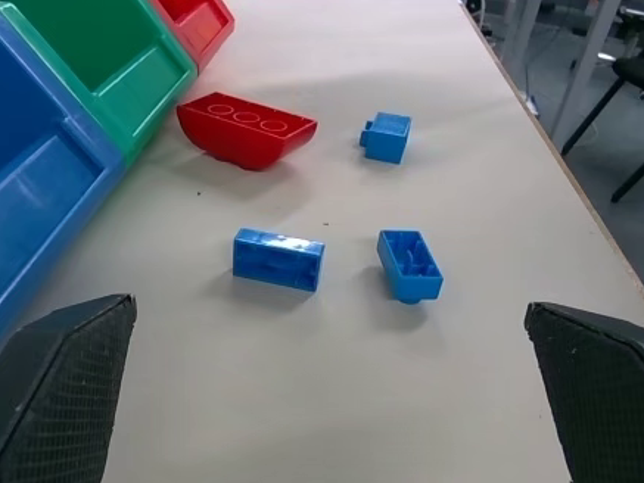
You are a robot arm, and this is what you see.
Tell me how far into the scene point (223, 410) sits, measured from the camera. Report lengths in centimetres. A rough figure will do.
Roughly 16 centimetres from the viewpoint.
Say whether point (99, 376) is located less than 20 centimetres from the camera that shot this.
yep
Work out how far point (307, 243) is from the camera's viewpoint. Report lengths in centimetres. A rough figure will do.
21 centimetres or so.
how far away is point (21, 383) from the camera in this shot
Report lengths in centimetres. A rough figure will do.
I'd estimate 6 centimetres.
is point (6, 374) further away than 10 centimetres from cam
nope
